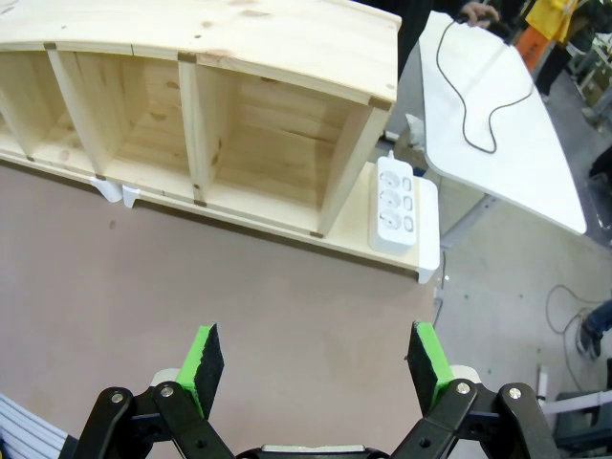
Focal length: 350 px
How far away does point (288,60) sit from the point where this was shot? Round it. The camera is 0.30 m from point (288,60).
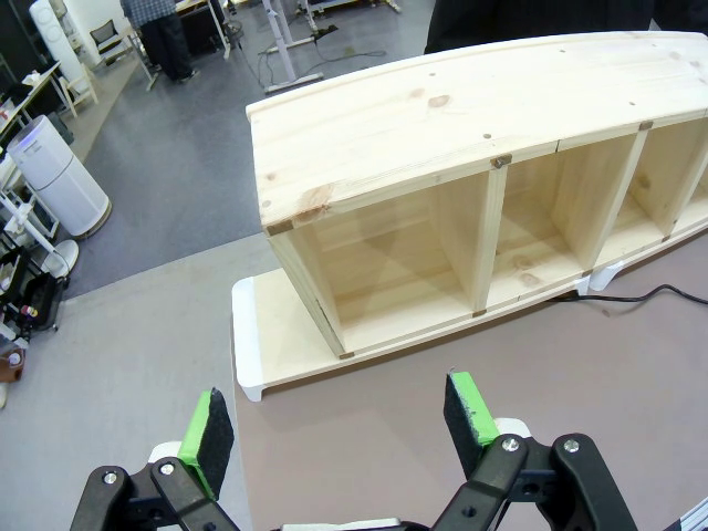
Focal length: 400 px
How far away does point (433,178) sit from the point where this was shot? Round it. The camera is 0.32 m from point (433,178).
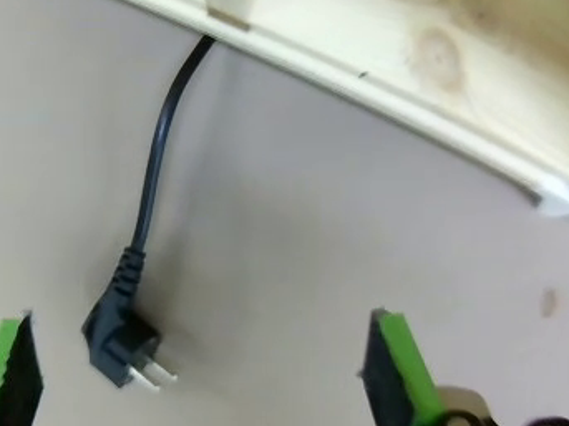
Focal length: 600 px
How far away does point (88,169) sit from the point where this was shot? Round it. The camera is 0.30 m from point (88,169).
